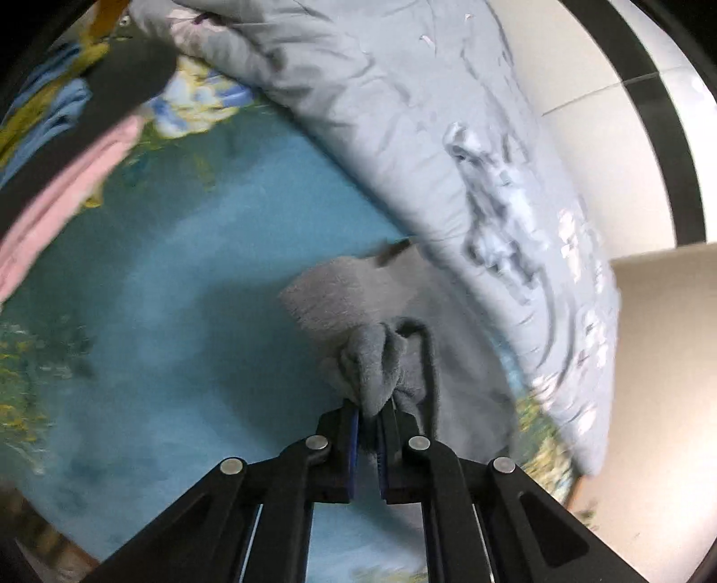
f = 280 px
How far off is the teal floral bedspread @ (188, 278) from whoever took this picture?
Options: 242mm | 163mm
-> 242mm
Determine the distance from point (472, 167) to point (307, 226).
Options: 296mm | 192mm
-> 296mm
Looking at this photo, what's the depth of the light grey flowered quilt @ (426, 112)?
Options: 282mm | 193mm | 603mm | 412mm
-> 412mm
